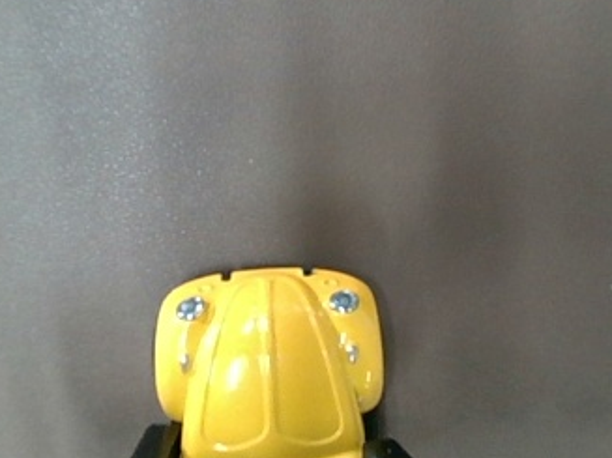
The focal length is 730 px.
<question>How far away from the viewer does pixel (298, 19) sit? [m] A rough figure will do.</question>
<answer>Roughly 0.15 metres.</answer>
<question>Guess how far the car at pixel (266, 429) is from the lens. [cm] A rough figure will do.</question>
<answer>It's about 13 centimetres away.</answer>
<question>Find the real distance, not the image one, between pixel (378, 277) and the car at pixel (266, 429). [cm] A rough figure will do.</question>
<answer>Just about 5 centimetres.</answer>
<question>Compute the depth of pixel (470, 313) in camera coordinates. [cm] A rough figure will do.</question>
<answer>Pixel (470, 313) sits about 17 centimetres away.</answer>
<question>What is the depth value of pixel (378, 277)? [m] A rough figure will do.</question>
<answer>Pixel (378, 277) sits about 0.17 metres away.</answer>
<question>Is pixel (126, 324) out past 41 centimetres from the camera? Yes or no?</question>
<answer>No</answer>
